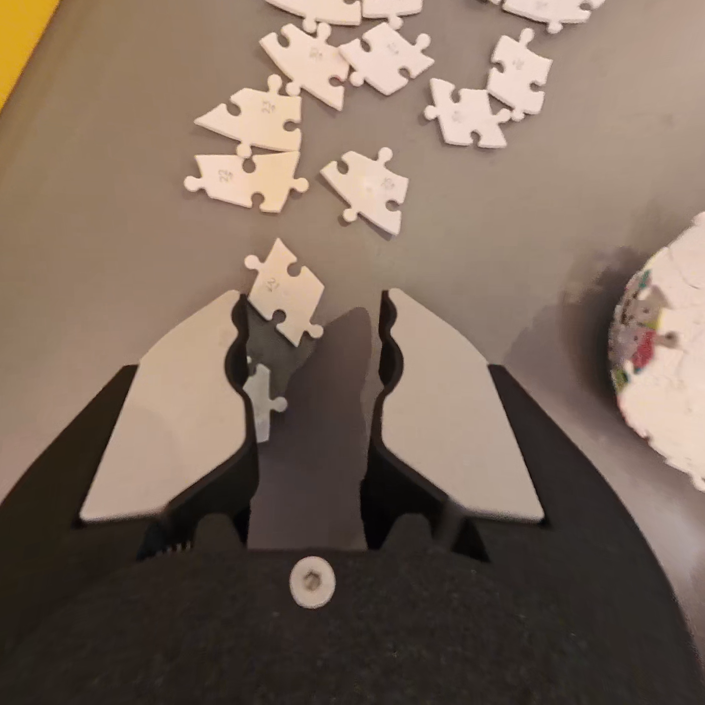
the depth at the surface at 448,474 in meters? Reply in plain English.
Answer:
Its depth is about 0.07 m.
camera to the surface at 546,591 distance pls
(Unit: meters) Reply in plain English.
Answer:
I'd estimate 0.06 m.
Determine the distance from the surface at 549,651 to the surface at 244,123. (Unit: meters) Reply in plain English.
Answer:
Roughly 0.17 m in a straight line.
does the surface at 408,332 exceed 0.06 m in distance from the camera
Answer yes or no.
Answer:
yes
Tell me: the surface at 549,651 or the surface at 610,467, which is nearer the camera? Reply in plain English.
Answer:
The surface at 549,651 sits closer.
